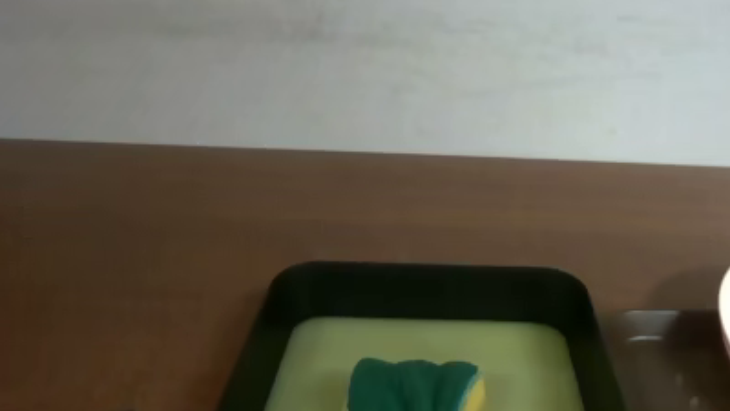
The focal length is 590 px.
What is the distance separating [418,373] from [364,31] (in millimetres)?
391

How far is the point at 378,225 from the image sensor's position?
50.6 centimetres

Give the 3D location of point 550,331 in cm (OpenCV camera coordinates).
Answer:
(11.8, 8.0, 36.4)

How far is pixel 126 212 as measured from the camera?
54.5 cm

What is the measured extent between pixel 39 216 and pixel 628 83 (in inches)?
21.85

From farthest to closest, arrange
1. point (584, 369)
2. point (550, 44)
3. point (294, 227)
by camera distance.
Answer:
1. point (550, 44)
2. point (294, 227)
3. point (584, 369)

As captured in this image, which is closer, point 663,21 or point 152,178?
point 663,21

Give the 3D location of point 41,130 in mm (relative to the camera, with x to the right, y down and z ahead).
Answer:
(-356, -82, 711)

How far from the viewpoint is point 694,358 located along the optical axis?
0.335 m

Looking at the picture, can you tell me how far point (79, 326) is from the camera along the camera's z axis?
40.6cm

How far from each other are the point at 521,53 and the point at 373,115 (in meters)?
0.164

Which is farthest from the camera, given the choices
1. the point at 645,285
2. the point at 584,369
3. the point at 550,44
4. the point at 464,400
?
the point at 550,44

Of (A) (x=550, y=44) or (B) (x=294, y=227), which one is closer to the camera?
(B) (x=294, y=227)

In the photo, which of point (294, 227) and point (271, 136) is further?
point (271, 136)

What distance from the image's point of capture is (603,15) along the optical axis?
54.2 cm

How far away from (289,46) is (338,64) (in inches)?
2.03

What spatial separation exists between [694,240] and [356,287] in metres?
0.290

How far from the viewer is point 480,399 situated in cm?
31.0

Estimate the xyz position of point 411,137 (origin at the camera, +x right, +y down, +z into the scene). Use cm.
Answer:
(5.1, -7.2, 63.5)

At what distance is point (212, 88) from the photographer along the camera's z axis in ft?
2.130

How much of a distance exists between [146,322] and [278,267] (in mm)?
97

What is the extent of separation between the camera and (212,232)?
19.91 inches

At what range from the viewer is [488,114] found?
0.608m
